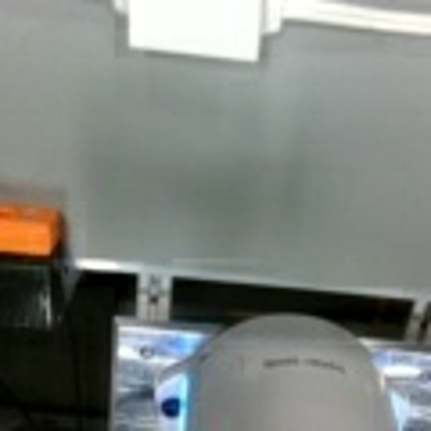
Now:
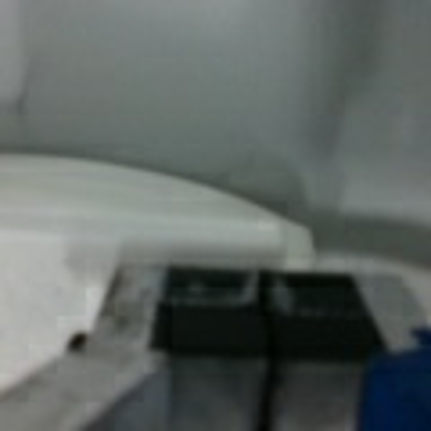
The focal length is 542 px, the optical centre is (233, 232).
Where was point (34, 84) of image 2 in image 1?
out of view
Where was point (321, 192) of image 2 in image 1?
out of view
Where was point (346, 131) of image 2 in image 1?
out of view
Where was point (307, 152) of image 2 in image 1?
out of view
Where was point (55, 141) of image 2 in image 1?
out of view
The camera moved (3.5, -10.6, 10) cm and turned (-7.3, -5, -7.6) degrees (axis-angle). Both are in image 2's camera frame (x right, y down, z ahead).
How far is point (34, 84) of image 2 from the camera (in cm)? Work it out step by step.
Same point in image 1: out of view, so can't triangulate
Depth ≈ 7.6 cm
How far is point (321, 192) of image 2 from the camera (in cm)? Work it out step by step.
Same point in image 1: out of view, so can't triangulate
Depth ≈ 7.9 cm
